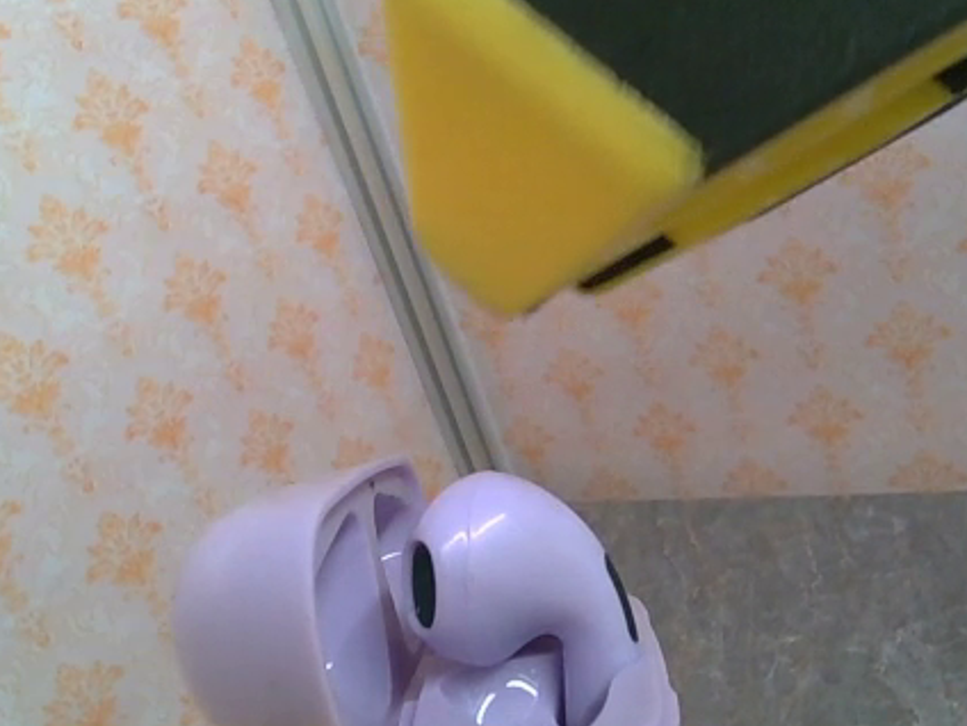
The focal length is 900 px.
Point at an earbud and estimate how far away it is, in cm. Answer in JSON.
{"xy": [509, 569], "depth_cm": 7.1}
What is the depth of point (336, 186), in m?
0.763
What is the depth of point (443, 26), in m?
0.078
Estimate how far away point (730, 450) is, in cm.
77.5
